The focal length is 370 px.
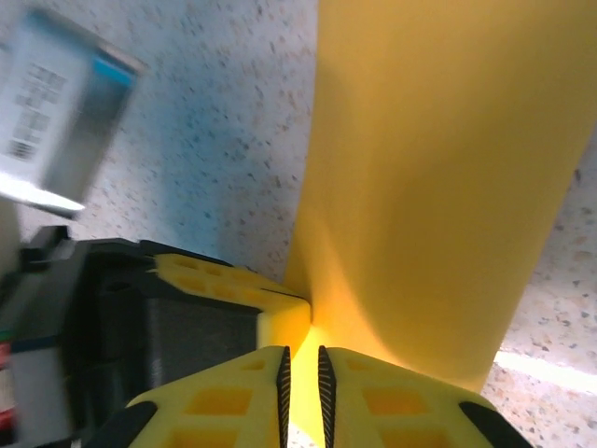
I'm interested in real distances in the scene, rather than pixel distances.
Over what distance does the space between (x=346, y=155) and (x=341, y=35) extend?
0.039 meters

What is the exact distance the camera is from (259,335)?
0.381 feet

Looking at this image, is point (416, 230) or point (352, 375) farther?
point (416, 230)

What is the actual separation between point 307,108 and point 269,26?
0.034 meters

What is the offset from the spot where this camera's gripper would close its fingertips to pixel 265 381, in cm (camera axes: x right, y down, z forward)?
(-0.8, -0.5, -2.3)

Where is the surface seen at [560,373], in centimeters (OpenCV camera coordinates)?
(7.8, 4.4, 10.9)

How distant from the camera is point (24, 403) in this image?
0.072m

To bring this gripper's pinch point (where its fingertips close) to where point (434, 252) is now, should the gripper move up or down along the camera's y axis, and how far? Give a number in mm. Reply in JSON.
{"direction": "up", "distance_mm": 26}

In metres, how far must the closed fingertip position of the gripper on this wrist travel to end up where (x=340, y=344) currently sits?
0.059

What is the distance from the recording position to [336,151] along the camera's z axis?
131 mm

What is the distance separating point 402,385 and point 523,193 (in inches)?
2.71

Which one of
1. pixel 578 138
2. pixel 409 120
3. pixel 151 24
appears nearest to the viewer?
pixel 578 138

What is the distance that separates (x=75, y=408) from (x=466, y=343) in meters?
0.113

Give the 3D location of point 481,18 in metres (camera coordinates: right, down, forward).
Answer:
(0.050, -0.057, 0.099)

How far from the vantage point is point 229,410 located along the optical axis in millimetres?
70

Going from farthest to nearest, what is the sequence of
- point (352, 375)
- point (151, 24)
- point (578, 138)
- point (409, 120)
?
point (151, 24) → point (409, 120) → point (578, 138) → point (352, 375)

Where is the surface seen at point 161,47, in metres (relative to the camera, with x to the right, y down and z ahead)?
(-0.062, -0.082, 0.164)

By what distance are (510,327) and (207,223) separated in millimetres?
130

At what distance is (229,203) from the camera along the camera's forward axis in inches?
6.44

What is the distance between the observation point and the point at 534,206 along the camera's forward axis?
10.3 cm

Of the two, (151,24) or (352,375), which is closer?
(352,375)

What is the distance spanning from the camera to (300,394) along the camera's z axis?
0.547ft

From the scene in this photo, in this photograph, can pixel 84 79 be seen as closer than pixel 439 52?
Yes

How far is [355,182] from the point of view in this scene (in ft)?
0.425

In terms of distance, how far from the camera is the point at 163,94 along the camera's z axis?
0.170 m

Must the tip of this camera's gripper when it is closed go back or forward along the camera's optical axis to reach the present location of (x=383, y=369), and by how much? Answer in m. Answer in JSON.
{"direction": "back", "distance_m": 0.019}

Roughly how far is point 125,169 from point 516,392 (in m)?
0.203
